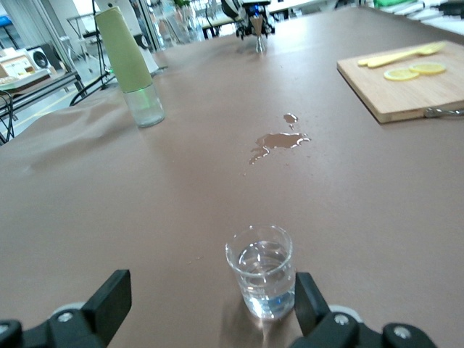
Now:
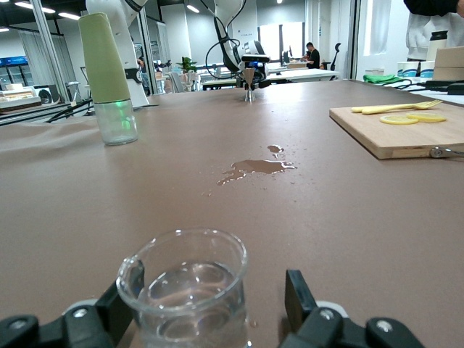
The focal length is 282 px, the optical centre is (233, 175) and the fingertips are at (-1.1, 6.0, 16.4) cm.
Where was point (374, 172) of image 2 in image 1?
[376, 140]
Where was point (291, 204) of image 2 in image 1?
[309, 178]
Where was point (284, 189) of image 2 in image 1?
[303, 163]
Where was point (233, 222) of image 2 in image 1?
[268, 199]
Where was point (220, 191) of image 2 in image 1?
[252, 169]
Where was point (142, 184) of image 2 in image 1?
[188, 169]
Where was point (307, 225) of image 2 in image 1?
[324, 197]
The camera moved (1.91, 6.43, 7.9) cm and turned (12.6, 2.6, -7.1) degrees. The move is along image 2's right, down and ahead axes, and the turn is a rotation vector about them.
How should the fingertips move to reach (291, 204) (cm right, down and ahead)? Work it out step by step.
In image 1: (309, 178)
Lens distortion: small
Corrected for the turn = (309, 178) rotated by (-12.6, -2.6, 7.1) degrees = (293, 250)
Disparity in y = 250 - 204 = 46 px
Pixels from centre = 250 - 175 = 75 px
Depth = (focal length * move down - pixels from centre * move ahead) / disparity = (282 * 6.43 - 75 * 7.9) / 46 = (1813.26 - 592.5) / 46 = 1220.76 / 46 = 26.5 cm
Right of the camera = (x - centre x) * depth / focal length = (291 - 233) * 26.5 / 282 = 5.5 cm
Down from the camera = (y - centre y) * depth / focal length = (204 - 175) * 26.5 / 282 = 2.7 cm
From the fingertips = (right, down, depth) - fingertips = (5.5, 2.7, 26.5) - (-1.1, 6.0, 16.4) = (6.6, -3.3, 10.1) cm
If I closed now, would that point be between the fingertips? no
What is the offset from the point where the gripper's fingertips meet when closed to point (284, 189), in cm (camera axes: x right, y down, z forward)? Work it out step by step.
In image 1: (303, 163)
Lens distortion: small
Corrected for the turn = (303, 163) rotated by (-12.6, -2.6, 7.1) degrees = (288, 233)
Disparity in y = 233 - 189 = 44 px
Pixels from centre = 233 - 175 = 58 px
Depth = (focal length * move down - pixels from centre * move ahead) / disparity = (282 * 6.43 - 58 * 7.9) / 44 = (1813.26 - 458.2) / 44 = 1355.06 / 44 = 30.8 cm
Right of the camera = (x - centre x) * depth / focal length = (284 - 233) * 30.8 / 282 = 5.6 cm
Down from the camera = (y - centre y) * depth / focal length = (189 - 175) * 30.8 / 282 = 1.5 cm
From the fingertips = (right, down, depth) - fingertips = (5.6, 1.5, 30.8) - (-1.1, 6.0, 16.4) = (6.7, -4.5, 14.4) cm
If I closed now, would that point be between the fingertips? no
